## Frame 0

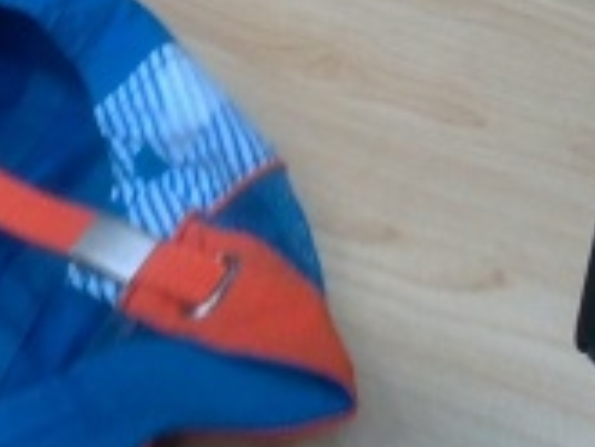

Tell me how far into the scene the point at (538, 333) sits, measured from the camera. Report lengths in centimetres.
23 cm.
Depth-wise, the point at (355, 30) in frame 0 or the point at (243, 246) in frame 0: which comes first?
The point at (243, 246) in frame 0.
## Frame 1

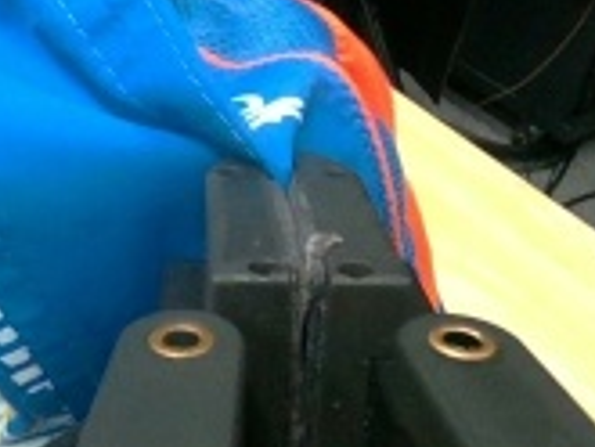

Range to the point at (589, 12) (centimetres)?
162 cm.
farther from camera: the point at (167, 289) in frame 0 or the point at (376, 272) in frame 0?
The point at (376, 272) in frame 0.
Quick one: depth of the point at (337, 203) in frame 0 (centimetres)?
25 cm.
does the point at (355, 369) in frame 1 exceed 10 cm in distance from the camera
No.
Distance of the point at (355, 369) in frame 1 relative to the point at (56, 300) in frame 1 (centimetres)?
5 cm.
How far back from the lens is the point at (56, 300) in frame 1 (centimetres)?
11 cm.
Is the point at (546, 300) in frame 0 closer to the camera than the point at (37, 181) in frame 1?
No.
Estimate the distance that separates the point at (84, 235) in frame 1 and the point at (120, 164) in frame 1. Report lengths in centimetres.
1 cm.
